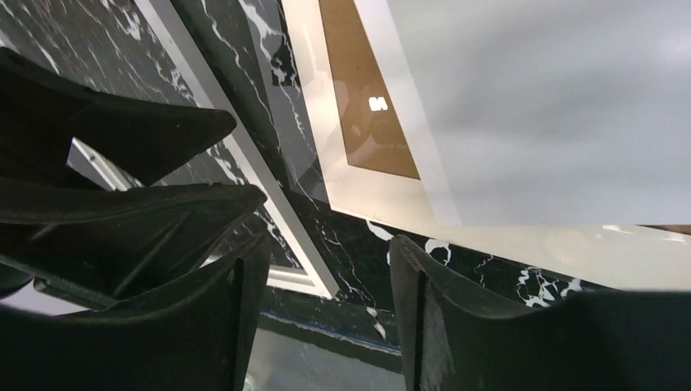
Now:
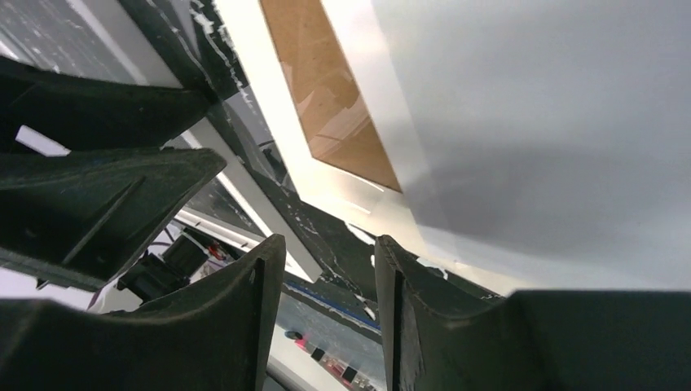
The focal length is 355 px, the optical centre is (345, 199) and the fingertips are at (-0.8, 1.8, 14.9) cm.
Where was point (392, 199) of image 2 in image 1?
[410, 187]
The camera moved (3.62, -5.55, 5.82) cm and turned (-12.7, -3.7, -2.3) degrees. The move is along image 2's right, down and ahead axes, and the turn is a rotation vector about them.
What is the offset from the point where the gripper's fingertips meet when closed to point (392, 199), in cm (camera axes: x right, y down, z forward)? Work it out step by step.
Same point in image 1: (410, 187)
Lens distortion: small
With the camera's turn undone = (410, 187) rotated by (12.7, 3.7, 2.3) degrees = (439, 109)
Disparity in y = 109 − 199 = -90 px
Pixels from centre = 109 − 199 = -90 px
Depth = (focal length × move down − pixels from centre × move ahead) ÷ disparity = (355 × (-5.55) − (-90) × 5.82) ÷ (-90) = (-1970.25 − (-523.8)) ÷ (-90) = -1446.45 ÷ (-90) = 16.1 cm
Right of the camera = (x − centre x) × depth ÷ focal length = (392 − 345) × 16.1 ÷ 355 = 2.1 cm
Down from the camera = (y − centre y) × depth ÷ focal length = (199 − 199) × 16.1 ÷ 355 = 0.0 cm
From the fingertips = (right, down, depth) − fingertips = (2.1, 0.0, 16.1) − (-0.8, 1.8, 14.9) = (2.9, -1.8, 1.2) cm
Between the fingers? no
